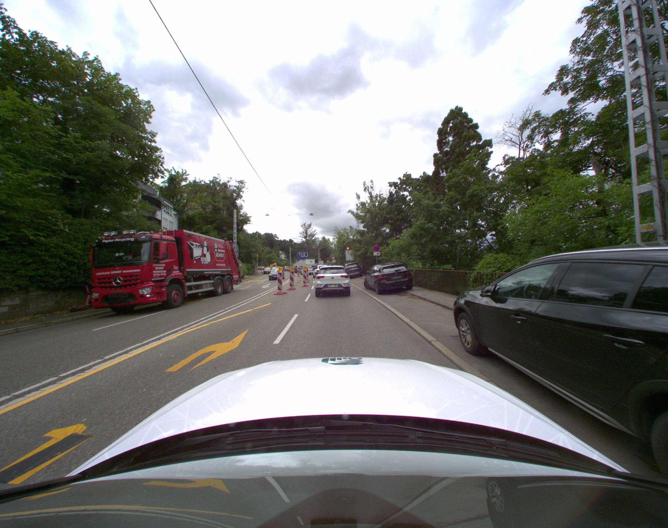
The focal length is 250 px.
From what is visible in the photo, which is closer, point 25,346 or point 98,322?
point 25,346

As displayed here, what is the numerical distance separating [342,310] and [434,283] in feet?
17.4

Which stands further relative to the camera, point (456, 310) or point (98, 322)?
point (98, 322)

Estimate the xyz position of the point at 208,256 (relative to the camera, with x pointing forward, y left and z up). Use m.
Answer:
(14.00, 7.31, 0.33)

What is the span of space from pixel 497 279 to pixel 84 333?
9.60 m

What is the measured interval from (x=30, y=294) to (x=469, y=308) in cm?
1482

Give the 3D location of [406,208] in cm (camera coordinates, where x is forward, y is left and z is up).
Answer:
(2812, -766, 601)

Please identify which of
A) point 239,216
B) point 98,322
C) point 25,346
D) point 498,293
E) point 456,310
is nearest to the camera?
point 498,293

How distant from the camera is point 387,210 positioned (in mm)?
30326

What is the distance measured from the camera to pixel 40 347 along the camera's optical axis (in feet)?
18.2

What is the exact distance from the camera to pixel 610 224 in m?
6.20

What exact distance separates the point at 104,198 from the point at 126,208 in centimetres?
119

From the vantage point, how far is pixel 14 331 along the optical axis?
25.0ft

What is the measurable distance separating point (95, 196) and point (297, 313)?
38.2 ft

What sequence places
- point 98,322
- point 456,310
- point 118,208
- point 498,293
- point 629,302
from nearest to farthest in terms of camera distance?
point 629,302
point 498,293
point 456,310
point 98,322
point 118,208

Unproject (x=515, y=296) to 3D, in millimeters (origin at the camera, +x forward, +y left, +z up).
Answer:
(2813, -1994, -374)

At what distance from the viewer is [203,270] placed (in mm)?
13468

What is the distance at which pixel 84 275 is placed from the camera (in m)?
11.1

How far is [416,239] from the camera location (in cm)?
1621

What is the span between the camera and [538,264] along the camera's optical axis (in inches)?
105

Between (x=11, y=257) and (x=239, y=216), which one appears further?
(x=239, y=216)

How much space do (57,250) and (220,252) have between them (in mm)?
6778

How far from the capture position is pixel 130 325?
7466 mm
